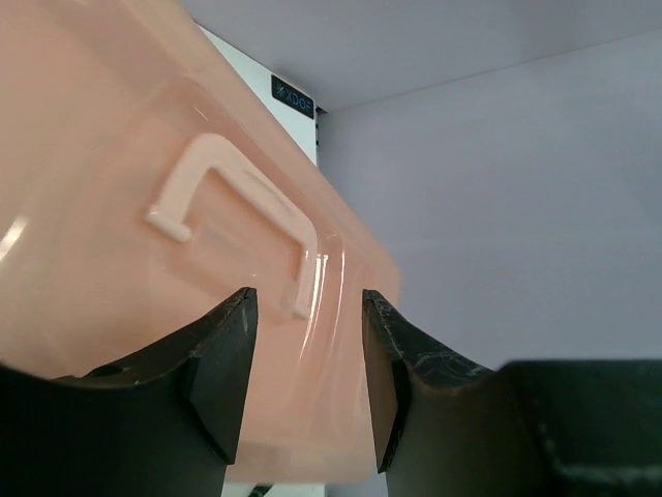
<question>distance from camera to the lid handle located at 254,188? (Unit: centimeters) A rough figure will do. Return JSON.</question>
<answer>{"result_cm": 22}</answer>
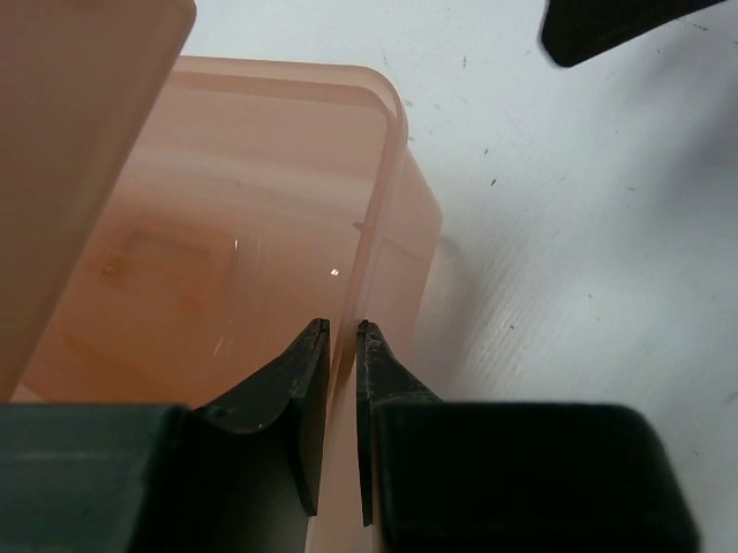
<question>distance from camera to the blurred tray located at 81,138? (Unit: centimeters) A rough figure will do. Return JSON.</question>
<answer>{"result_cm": 10}</answer>
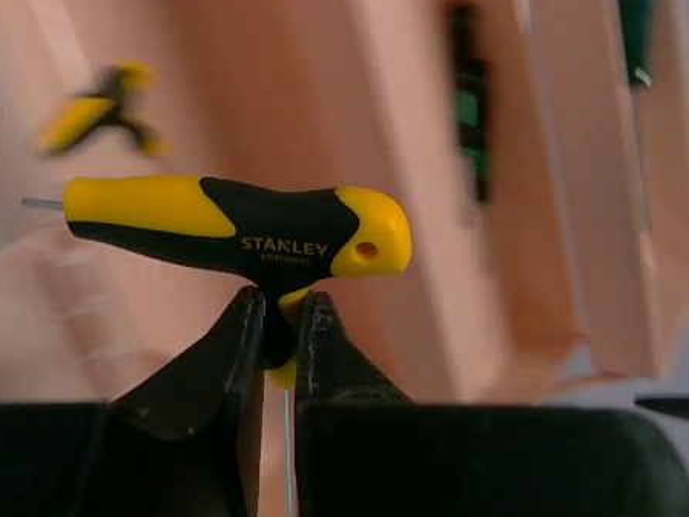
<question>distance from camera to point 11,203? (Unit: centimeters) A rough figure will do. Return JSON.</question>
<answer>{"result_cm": 31}</answer>
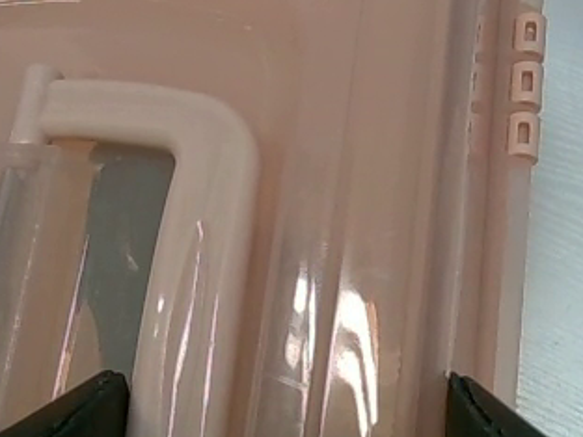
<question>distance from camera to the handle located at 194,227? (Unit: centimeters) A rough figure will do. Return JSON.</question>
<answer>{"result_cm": 16}</answer>
